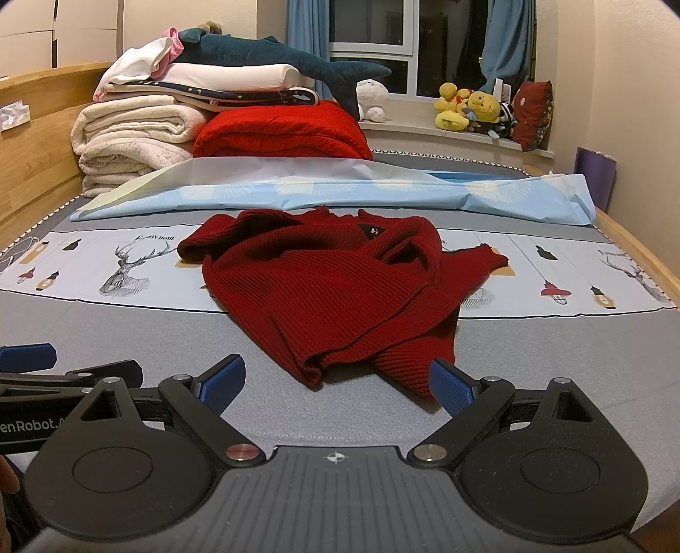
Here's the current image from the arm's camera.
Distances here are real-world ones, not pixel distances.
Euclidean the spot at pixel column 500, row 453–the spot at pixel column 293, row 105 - 1089 millimeters
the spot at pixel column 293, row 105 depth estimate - 925 millimeters
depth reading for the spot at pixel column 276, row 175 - 935 millimeters
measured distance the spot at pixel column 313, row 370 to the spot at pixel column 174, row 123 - 1012 millimeters
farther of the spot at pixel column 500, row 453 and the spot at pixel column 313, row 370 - the spot at pixel column 313, row 370
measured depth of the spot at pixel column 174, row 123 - 898 millimeters
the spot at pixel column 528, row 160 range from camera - 1312 millimeters
